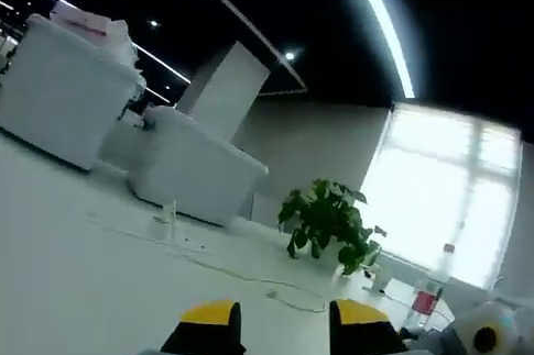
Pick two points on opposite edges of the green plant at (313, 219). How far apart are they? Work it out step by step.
Physical size ~ 34.8 cm
Endpoints: (281, 209), (369, 237)
Size in the image = sqrt((369 - 281)**2 + (237 - 209)**2) = 92 px
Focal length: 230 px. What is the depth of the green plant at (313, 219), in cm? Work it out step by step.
Distance from the camera = focal length * physical size / size in the image = 230 * 34.8 / 92 = 87.0 cm
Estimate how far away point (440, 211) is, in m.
2.021
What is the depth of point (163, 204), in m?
0.571
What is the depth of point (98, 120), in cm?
40.2
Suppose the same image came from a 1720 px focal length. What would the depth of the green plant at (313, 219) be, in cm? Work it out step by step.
Distance from the camera = focal length * physical size / size in the image = 1720 * 34.8 / 92 = 650.6 cm
